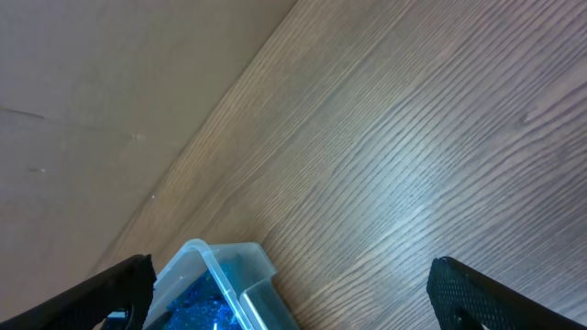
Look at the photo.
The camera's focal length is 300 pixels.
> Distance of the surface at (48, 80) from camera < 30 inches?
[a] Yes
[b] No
[a] Yes
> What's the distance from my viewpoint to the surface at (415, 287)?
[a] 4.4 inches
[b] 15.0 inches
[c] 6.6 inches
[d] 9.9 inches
[b] 15.0 inches
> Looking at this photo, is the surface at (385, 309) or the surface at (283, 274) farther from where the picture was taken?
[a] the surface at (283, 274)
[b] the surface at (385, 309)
[a] the surface at (283, 274)
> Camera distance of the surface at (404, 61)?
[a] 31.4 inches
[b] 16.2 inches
[b] 16.2 inches
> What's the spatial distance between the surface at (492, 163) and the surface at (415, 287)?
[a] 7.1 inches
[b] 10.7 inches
[a] 7.1 inches
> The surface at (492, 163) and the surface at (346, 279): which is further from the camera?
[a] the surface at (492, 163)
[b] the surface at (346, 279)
[b] the surface at (346, 279)
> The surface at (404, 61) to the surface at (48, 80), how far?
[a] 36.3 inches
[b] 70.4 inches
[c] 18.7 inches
[c] 18.7 inches
